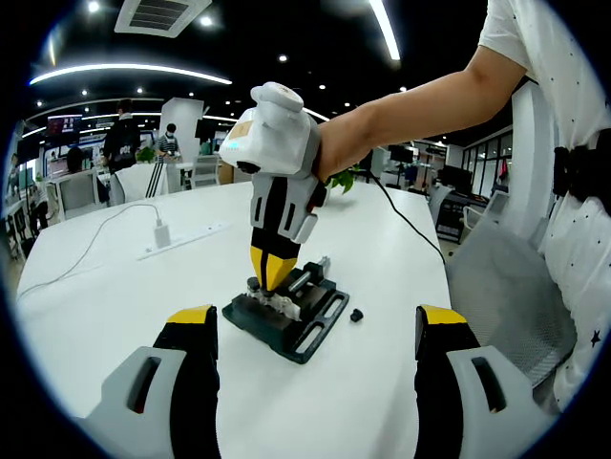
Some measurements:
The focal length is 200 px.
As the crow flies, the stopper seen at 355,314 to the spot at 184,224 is 54.1 cm.
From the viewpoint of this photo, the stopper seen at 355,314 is 26.2 cm away.
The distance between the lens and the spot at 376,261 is 44.9 cm.
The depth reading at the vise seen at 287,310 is 21.9 cm.
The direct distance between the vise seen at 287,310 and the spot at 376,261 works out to 29.1 cm.
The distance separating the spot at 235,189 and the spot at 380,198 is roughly 92.1 cm.
